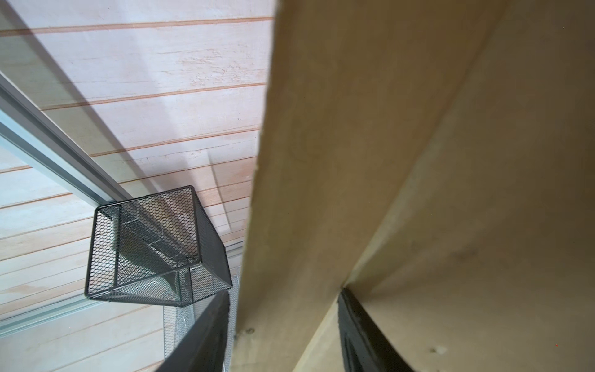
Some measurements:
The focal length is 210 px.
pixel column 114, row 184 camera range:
301 mm.
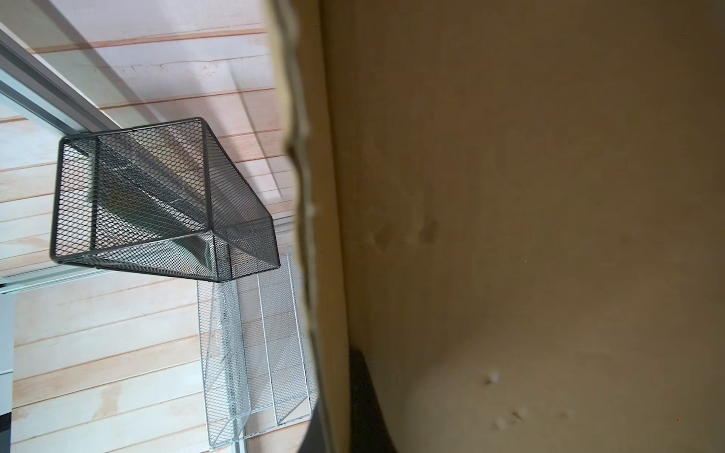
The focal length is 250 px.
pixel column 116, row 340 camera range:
615 mm.
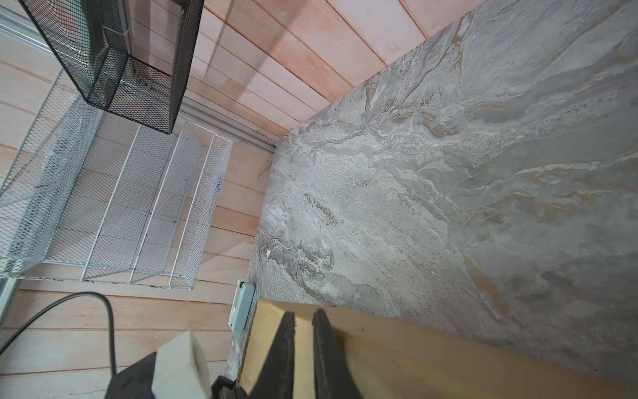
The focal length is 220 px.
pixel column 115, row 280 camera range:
480 mm.
